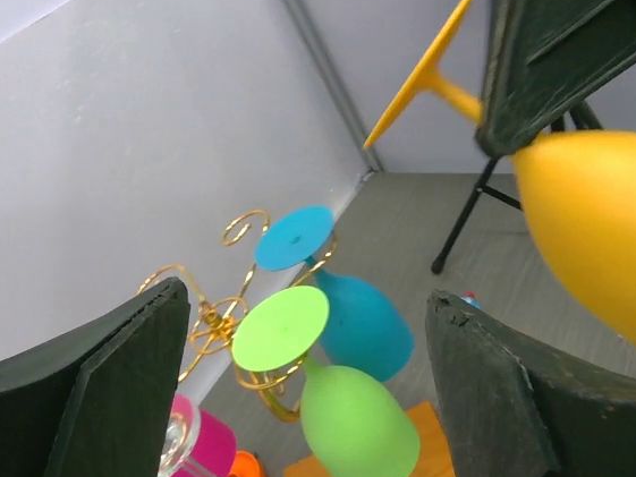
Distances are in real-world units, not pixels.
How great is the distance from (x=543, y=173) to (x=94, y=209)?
660mm

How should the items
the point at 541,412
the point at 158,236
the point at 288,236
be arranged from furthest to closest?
the point at 158,236 → the point at 288,236 → the point at 541,412

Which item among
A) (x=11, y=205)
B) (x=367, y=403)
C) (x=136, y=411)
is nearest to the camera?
(x=136, y=411)

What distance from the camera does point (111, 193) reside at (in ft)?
2.371

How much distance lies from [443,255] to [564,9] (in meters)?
0.597

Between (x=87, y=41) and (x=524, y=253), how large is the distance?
69.9cm

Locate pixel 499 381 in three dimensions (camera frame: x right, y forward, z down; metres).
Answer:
(0.033, 0.090, 0.026)

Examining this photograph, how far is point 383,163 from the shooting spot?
3.657ft

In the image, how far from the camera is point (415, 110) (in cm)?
95.8

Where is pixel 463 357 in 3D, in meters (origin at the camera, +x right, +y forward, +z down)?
(0.033, 0.112, 0.027)

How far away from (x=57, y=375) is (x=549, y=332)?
648 millimetres

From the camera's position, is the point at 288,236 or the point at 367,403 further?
the point at 288,236

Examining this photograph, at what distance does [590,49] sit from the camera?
18.7 cm

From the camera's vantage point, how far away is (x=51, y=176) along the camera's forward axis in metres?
0.663

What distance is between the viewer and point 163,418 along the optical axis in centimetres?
12.7

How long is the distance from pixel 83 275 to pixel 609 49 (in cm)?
69.8

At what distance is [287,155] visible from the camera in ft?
3.143

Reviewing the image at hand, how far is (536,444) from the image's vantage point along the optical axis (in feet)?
0.248

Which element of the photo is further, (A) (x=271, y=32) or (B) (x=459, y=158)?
(B) (x=459, y=158)

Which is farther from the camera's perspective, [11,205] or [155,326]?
[11,205]

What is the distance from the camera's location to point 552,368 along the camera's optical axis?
8.3 cm

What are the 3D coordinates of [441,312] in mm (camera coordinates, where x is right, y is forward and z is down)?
(33, 129, 19)

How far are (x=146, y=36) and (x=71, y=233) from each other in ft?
1.033
